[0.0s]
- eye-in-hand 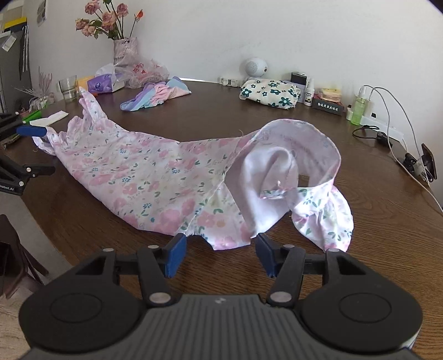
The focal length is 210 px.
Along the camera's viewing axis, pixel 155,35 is 75.9 cm out.
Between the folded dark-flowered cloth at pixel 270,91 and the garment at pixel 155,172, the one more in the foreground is the garment.
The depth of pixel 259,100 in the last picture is 53.2 cm.
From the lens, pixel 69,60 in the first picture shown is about 112.0 cm away.
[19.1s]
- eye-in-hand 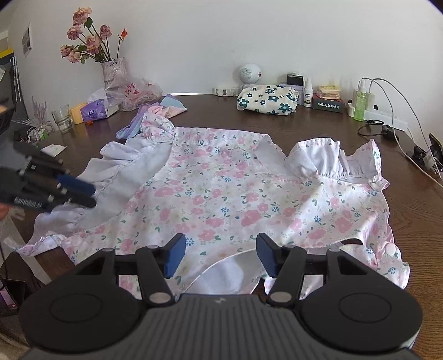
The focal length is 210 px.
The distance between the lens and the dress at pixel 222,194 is 26.8 cm.
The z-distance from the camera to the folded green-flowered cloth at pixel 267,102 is 50.1 cm.
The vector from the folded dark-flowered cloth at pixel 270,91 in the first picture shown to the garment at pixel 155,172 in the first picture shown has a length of 42.9 cm.
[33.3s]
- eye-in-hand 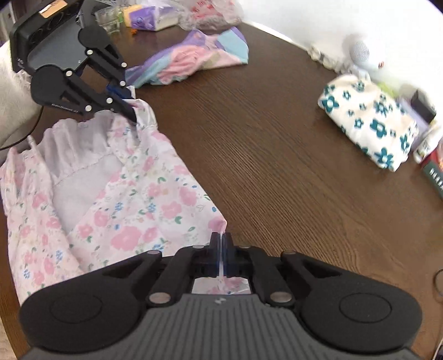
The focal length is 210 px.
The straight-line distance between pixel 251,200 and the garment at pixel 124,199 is 12.8 cm.
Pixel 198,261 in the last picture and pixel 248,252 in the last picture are 2.4 cm apart.
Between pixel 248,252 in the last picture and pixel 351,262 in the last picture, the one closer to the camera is pixel 248,252 in the last picture.
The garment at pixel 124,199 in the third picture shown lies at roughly 19.2 cm from the camera.
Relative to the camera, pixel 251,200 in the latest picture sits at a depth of 20.7 cm.
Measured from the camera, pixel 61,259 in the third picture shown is 14.2 cm away.
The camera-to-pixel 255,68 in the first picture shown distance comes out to 63.0 cm.
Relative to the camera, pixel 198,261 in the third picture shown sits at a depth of 9.6 cm.
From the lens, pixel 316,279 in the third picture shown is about 6.1 cm away.
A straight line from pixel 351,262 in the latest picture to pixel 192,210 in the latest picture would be 17.3 cm long.
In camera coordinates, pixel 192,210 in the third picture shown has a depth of 17.7 cm.
